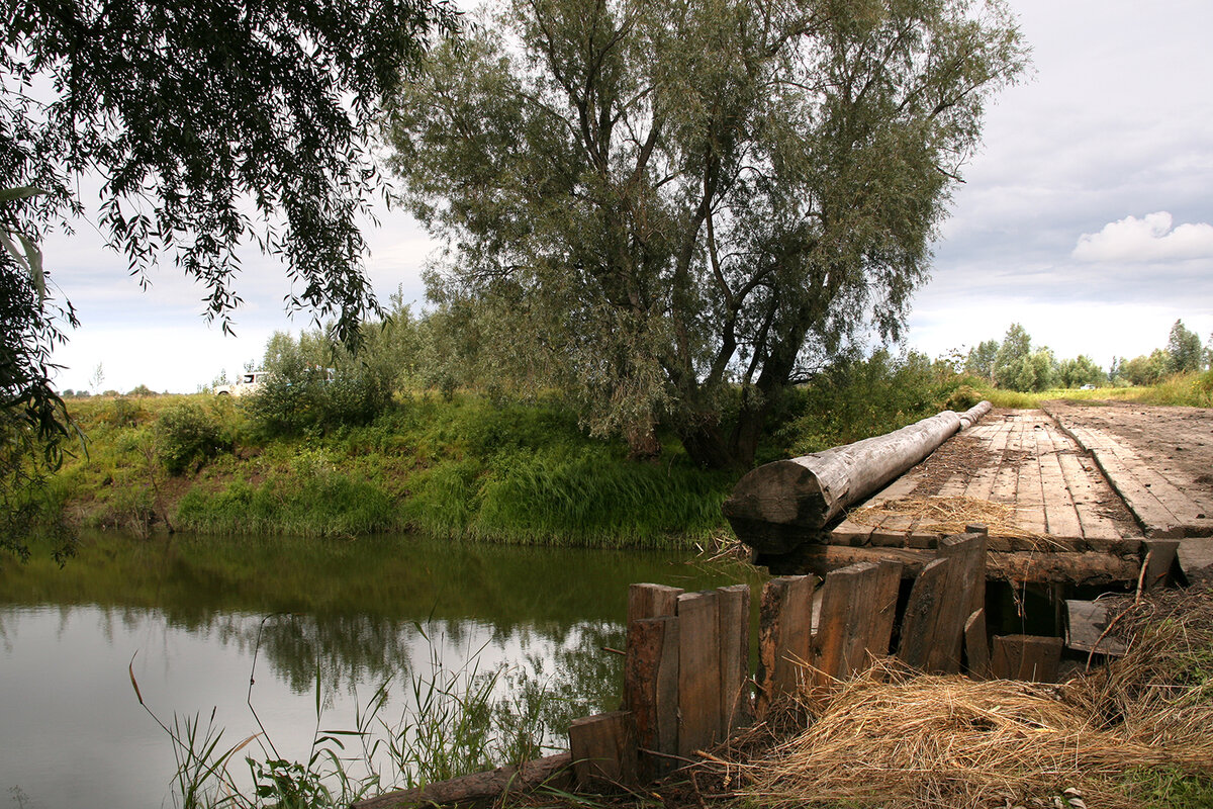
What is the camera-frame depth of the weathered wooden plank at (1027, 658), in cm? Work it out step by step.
Edge pixels: (991, 655), (1060, 660)
Actual size across the line of sight ≈ 25.8 cm
Size in the image = √((1060 - 991)² + (660 - 655)²) = 69 px
Focal length ≈ 770 px
Depth = focal length · actual size / size in the image = 770 · 25.8 / 69 = 287.9 cm
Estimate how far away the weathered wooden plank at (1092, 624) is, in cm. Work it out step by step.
Edge pixels: (1066, 646), (1126, 646)
Actual size across the line of sight ≈ 20.6 cm
Size in the image = 1126 - 1066 = 60 px
Depth = focal length · actual size / size in the image = 770 · 20.6 / 60 = 264.4 cm
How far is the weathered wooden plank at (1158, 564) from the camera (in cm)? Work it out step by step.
Edge pixels: (1160, 538), (1158, 587)
Actual size across the line of sight ≈ 18.0 cm
Size in the image = √((1160 - 1158)² + (587 - 538)²) = 49 px
Depth = focal length · actual size / size in the image = 770 · 18.0 / 49 = 282.9 cm
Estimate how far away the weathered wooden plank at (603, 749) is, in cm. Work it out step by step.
Edge pixels: (603, 713), (603, 785)
Actual size across the line of sight ≈ 23.0 cm
Size in the image = 785 - 713 = 72 px
Depth = focal length · actual size / size in the image = 770 · 23.0 / 72 = 246.0 cm
